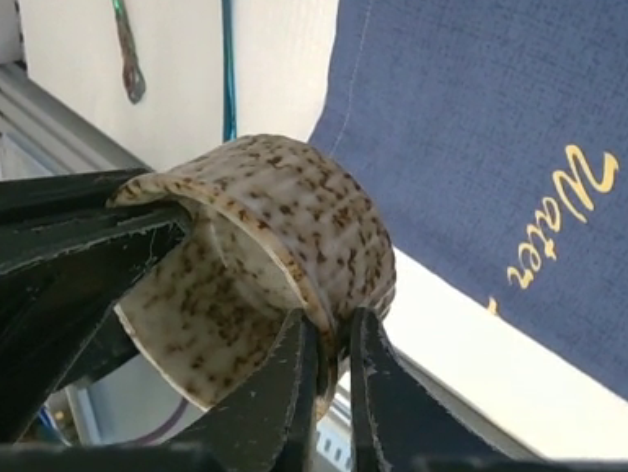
Along the camera's viewing axis, the point at (252, 178) is 14 centimetres out.
By my estimate, the point at (137, 18) is 46 centimetres from the camera.
Seen from the camera, the point at (625, 324) lies at a depth of 29 centimetres.
